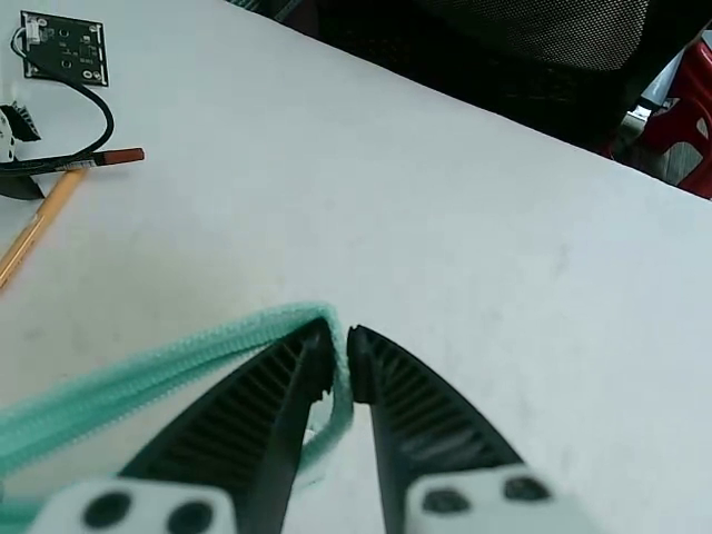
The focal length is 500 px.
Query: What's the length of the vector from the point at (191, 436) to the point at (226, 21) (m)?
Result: 0.364 m.
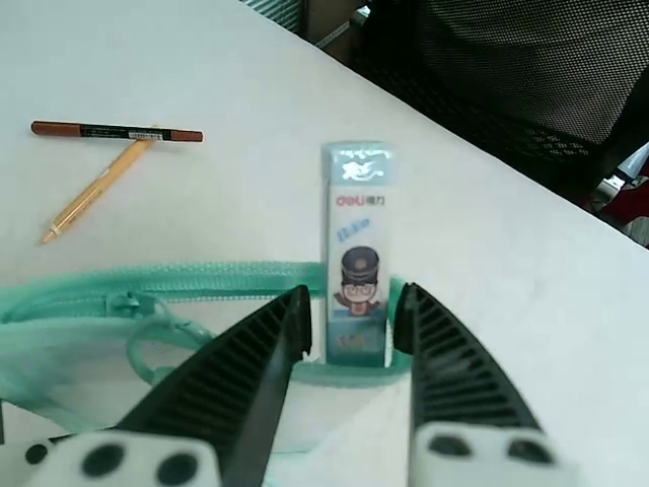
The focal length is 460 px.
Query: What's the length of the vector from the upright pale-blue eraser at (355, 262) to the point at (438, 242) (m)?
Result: 0.259 m.
